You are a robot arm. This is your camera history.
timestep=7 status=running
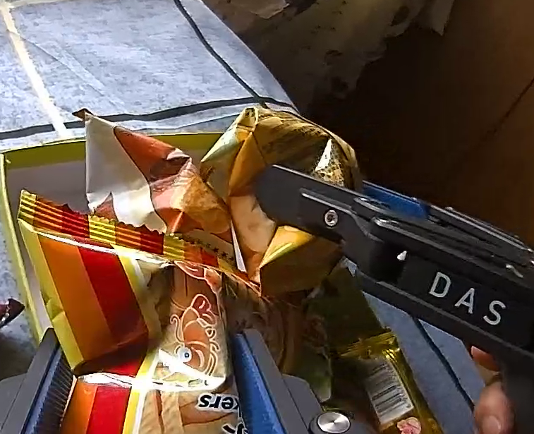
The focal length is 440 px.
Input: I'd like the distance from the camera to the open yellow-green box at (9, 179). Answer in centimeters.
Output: 16.6 cm.
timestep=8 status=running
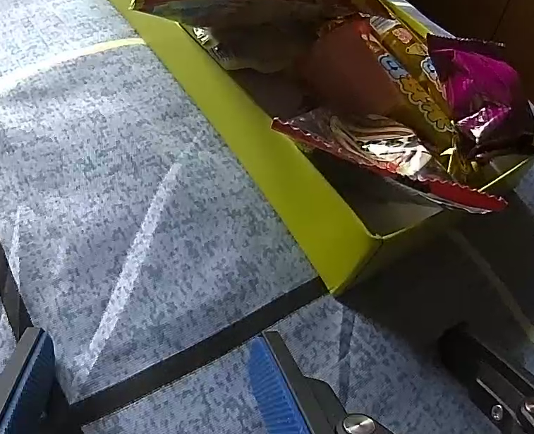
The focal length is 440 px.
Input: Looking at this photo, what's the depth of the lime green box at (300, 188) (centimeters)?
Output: 14.3 cm.
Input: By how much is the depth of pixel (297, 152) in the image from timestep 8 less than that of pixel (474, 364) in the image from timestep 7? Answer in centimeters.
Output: 15.2 cm.
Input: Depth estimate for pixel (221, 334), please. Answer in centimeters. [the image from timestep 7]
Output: 10.5 cm.
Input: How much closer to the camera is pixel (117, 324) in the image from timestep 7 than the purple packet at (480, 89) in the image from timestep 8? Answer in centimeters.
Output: 8.3 cm.
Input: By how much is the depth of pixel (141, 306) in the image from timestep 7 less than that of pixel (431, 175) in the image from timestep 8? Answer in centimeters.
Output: 2.9 cm.
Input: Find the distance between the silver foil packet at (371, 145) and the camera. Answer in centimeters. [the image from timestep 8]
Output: 14.3 cm.
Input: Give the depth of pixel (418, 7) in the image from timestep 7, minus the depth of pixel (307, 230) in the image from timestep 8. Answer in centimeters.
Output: 65.0 cm.
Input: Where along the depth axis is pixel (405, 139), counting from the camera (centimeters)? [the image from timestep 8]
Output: 14.4 cm.
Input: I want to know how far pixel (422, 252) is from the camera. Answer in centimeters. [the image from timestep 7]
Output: 10.1 cm.
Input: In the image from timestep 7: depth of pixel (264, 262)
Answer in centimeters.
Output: 15.0 cm.
